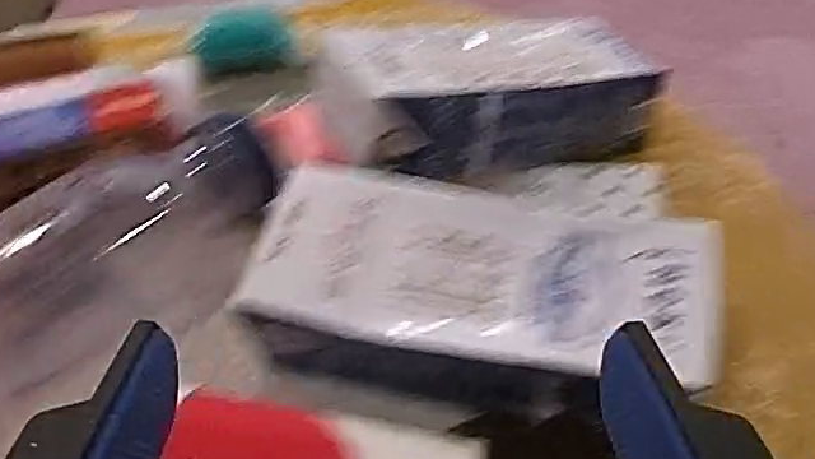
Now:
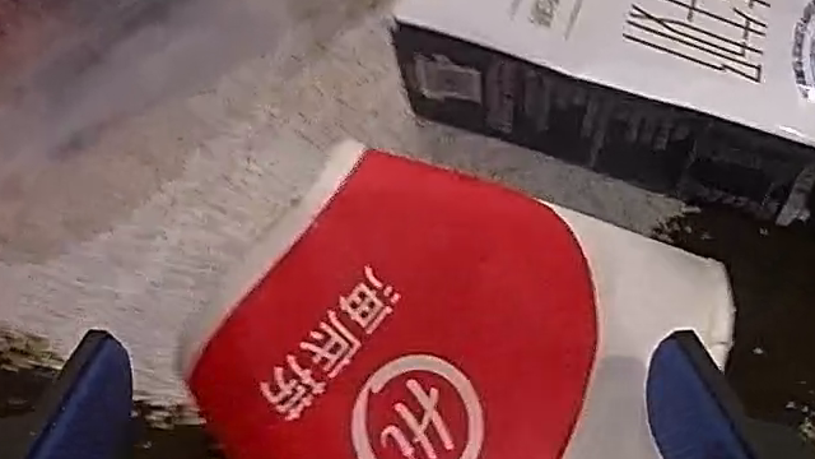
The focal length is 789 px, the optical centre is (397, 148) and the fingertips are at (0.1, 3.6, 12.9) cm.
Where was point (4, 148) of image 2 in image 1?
out of view
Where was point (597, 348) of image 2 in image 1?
out of view
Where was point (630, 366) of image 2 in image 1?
out of view
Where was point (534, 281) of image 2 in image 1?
out of view
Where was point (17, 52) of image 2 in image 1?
out of view
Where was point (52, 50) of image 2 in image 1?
[6, 323]
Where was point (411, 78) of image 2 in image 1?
[266, 336]
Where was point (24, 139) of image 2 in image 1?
out of view
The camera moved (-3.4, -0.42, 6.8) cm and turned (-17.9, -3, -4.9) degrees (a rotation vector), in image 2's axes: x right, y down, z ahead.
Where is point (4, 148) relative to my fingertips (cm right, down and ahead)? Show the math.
Match in image 1: out of view, so can't triangulate
Depth: about 15.0 cm
Right of the camera: about -8.2 cm
Down from the camera: about 0.0 cm
From the fingertips = (right, down, depth) - fingertips = (-8.2, 0.0, 15.0) - (0.1, 3.6, 12.9) = (-8.3, -3.6, 2.1) cm
Between the fingers? no
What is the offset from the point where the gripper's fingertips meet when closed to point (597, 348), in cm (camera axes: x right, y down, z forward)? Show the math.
Match in image 1: out of view, so can't triangulate
Depth: about 10.9 cm
Right of the camera: about 2.9 cm
Down from the camera: about 2.9 cm
From the fingertips = (right, down, depth) - fingertips = (2.9, 2.9, 10.9) - (0.1, 3.6, 12.9) = (2.8, -0.7, -2.0) cm
Between the fingers? maybe
